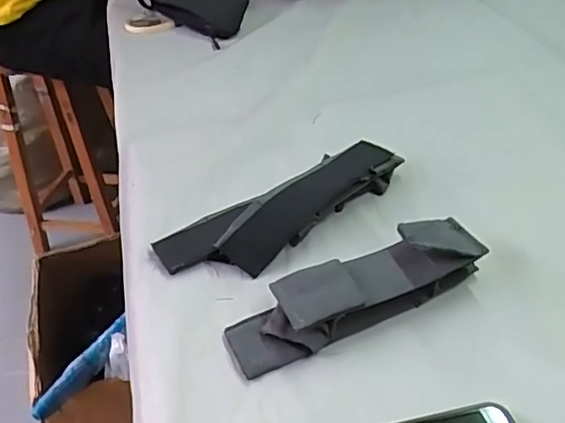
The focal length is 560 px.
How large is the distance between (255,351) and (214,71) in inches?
19.21

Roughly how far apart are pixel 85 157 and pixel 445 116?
41.30 inches

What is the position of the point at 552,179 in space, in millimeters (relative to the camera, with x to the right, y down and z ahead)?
(290, -34, 600)

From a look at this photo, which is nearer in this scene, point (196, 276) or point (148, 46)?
point (196, 276)

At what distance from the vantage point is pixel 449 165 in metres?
0.612

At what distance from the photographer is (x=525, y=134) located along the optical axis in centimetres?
64.4

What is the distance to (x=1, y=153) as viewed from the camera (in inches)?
63.72

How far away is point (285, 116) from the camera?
0.646 m

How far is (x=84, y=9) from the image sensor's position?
1119 millimetres

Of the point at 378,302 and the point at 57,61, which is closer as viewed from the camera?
the point at 378,302

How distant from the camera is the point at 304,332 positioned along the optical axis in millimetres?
365

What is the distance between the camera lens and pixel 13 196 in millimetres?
1702

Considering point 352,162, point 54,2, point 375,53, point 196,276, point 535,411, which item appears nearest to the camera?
point 535,411

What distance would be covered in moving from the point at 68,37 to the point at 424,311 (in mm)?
1037

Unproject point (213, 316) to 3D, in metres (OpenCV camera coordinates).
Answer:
(-0.049, 0.076, 0.400)

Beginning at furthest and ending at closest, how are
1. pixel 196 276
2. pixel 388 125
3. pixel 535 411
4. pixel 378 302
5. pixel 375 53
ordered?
pixel 375 53 → pixel 388 125 → pixel 196 276 → pixel 378 302 → pixel 535 411

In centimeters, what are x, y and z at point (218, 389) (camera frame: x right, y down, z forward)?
(-4.0, 11.2, 35.1)

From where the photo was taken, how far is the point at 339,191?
1.560ft

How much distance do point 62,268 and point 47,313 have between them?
0.332 ft

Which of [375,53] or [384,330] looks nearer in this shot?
[384,330]

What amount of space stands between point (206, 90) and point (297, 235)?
32.0cm

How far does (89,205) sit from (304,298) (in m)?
1.580

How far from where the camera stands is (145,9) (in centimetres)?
96.4
